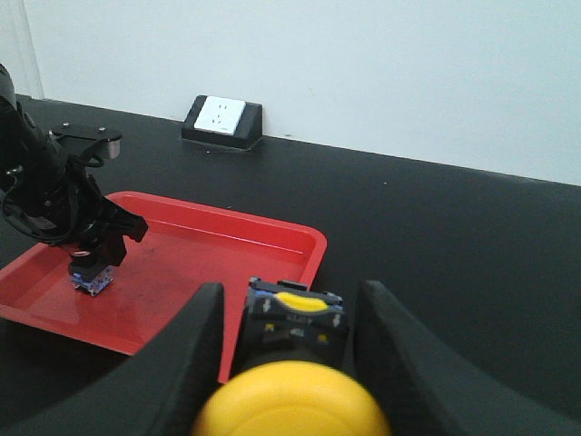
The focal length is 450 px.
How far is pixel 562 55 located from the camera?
74.0cm

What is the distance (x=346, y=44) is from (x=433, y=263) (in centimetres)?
44.9

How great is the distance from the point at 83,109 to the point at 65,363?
759 mm

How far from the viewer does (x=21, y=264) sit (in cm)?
51.0

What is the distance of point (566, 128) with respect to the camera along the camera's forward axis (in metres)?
0.790

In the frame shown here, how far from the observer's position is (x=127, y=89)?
1022 mm

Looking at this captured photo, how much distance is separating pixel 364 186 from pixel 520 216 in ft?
0.819

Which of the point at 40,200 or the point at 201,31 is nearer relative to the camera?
the point at 40,200

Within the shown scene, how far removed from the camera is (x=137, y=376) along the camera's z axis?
7.8 centimetres

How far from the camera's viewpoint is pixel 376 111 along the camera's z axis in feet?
2.870

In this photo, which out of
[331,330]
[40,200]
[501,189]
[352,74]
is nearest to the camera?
[331,330]

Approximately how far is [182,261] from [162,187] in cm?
21.3

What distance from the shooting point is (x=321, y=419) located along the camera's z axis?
0.082 meters

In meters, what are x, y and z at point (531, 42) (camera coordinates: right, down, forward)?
(0.395, -0.264, 0.744)

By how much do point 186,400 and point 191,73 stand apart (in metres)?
0.951

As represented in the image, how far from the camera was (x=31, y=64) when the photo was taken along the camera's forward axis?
1058 mm

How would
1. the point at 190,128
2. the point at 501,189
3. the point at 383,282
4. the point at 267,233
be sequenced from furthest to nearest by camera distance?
the point at 190,128, the point at 501,189, the point at 267,233, the point at 383,282

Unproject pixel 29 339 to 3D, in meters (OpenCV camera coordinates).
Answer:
(-0.264, 0.138, 0.460)

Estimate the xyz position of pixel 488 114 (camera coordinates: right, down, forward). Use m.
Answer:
(0.358, -0.159, 0.817)

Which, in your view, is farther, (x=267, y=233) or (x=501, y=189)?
(x=501, y=189)

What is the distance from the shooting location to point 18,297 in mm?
504

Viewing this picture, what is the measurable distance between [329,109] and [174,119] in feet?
1.178
